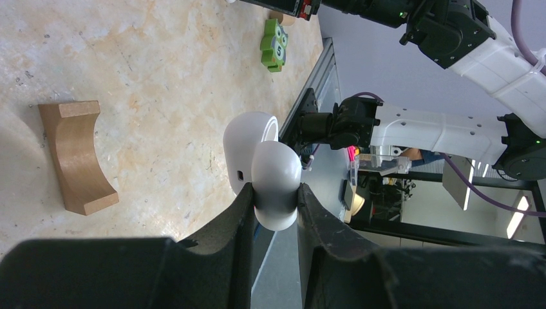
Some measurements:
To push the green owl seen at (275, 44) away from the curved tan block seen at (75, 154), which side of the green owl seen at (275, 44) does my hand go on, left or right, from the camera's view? Left
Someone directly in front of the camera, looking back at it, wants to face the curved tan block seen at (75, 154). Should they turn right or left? Right
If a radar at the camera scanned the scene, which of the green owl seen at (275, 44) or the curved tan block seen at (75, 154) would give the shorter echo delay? The curved tan block
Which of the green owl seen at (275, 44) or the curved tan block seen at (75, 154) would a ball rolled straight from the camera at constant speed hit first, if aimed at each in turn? The curved tan block
